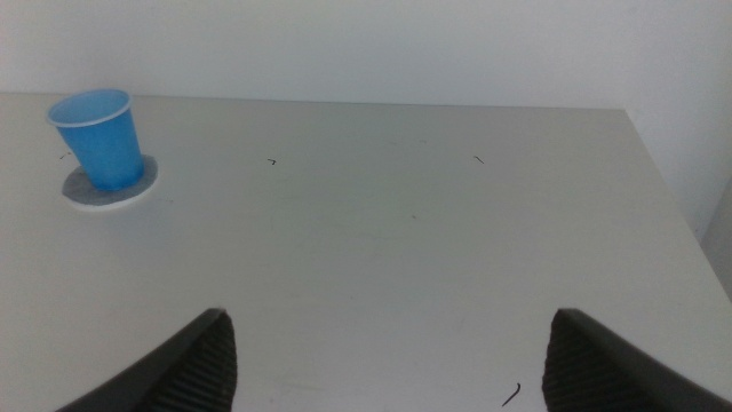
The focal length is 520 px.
Q: Which is at a greater distance from the camera, pixel (695,132) or pixel (638,331)?
A: pixel (695,132)
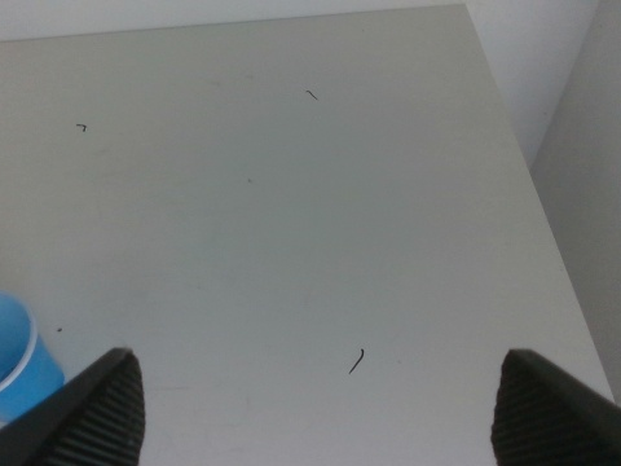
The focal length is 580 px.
Q: Which is at a greater distance from the camera, pixel (519,43) or pixel (21,58)?
A: pixel (519,43)
